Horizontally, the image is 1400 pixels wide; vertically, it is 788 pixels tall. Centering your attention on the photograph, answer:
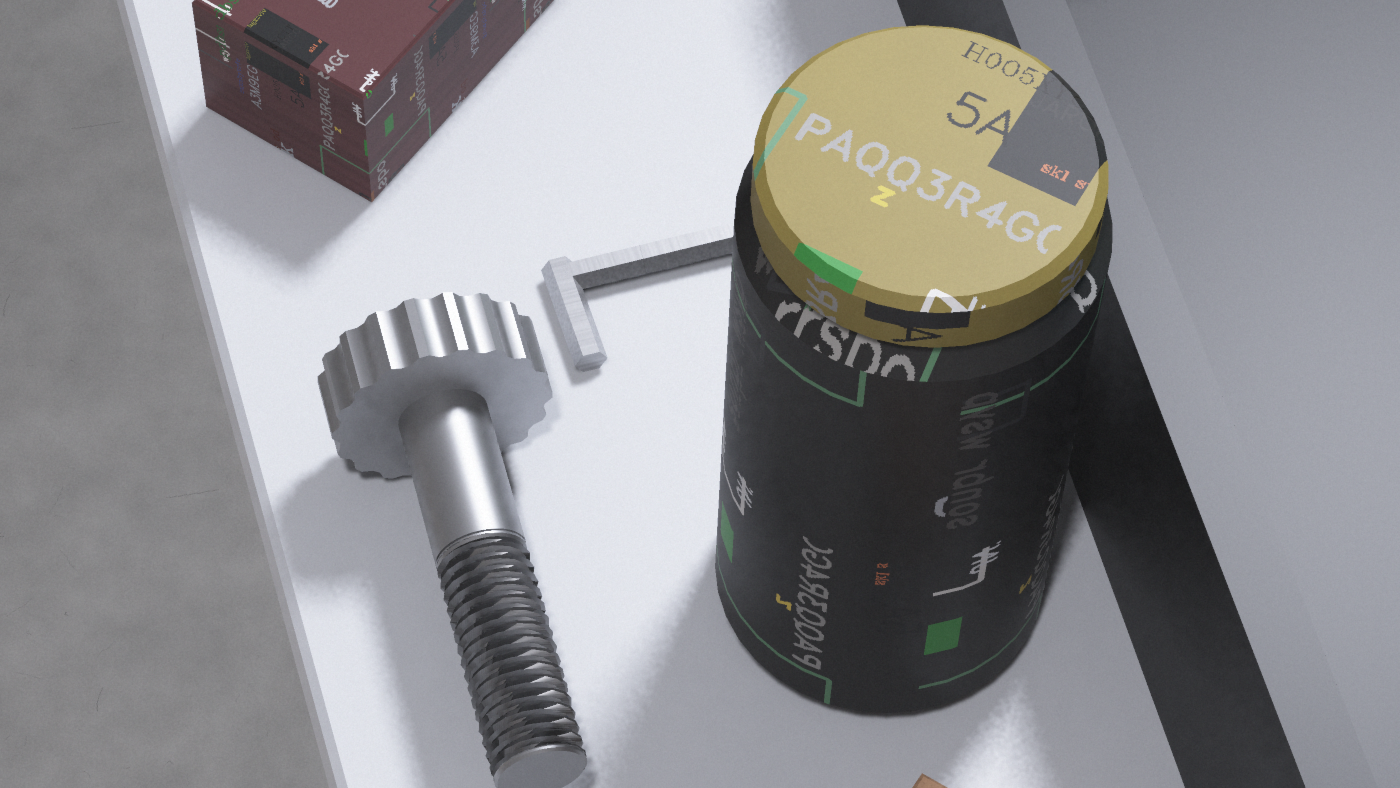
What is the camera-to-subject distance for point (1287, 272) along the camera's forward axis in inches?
33.54

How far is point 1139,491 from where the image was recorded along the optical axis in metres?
0.772

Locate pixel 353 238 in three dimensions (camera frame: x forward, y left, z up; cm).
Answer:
(85.4, 7.9, 3.5)

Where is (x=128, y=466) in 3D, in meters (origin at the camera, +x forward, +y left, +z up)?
(1.589, 0.241, -0.031)

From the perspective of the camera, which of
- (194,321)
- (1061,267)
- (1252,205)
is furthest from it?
(194,321)

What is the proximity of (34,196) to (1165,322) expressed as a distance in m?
0.989

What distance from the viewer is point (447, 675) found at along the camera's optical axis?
794 mm

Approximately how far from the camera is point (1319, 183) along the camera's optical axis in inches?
34.09

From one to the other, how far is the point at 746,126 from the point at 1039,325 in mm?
205

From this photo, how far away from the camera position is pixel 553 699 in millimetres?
758

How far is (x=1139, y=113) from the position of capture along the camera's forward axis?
0.876 meters

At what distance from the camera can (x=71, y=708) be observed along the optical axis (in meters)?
1.526

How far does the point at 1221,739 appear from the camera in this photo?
750 mm

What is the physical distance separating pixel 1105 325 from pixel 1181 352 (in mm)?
24

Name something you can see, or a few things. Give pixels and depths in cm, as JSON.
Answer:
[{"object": "hex key", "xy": [616, 269], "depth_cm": 84.5}]

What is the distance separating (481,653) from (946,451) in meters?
0.117

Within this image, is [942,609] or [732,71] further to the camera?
[732,71]

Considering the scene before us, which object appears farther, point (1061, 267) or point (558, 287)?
point (558, 287)
